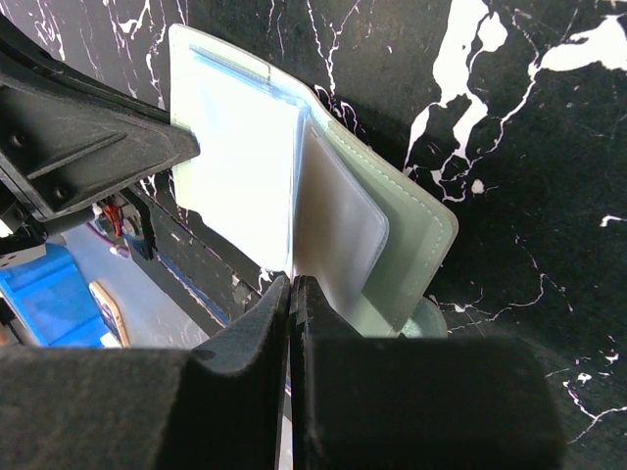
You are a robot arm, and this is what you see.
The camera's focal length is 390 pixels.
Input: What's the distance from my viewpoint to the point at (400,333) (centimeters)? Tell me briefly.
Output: Maybe 15.9 cm.
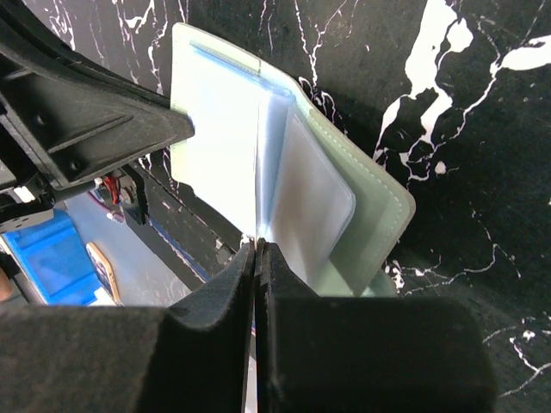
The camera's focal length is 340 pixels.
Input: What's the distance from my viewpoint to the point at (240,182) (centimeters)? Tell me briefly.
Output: Maybe 19.1 cm.
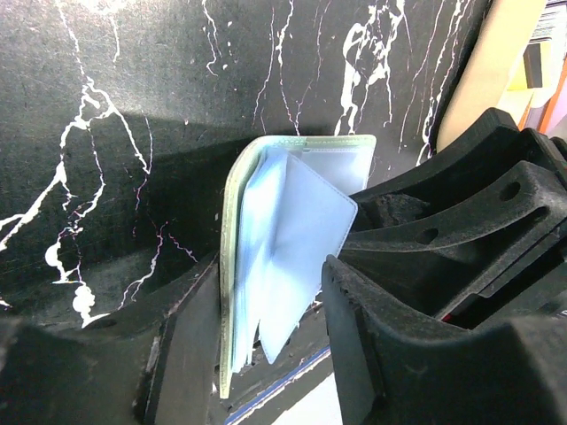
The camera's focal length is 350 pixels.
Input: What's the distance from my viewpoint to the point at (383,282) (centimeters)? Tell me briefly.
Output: Maybe 16.6 cm.
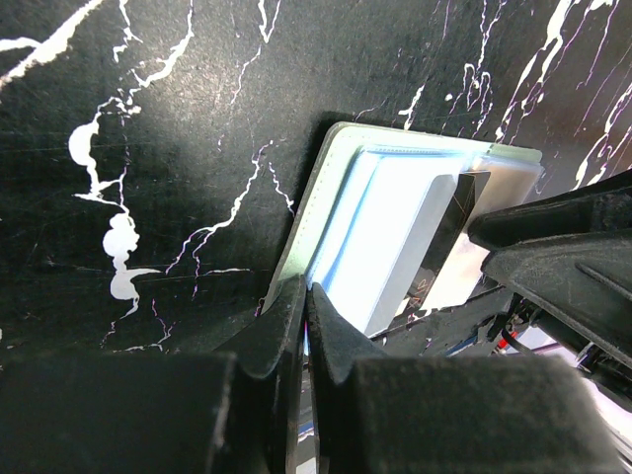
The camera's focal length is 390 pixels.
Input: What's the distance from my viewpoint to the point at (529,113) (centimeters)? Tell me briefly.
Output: Maybe 18.4 cm.
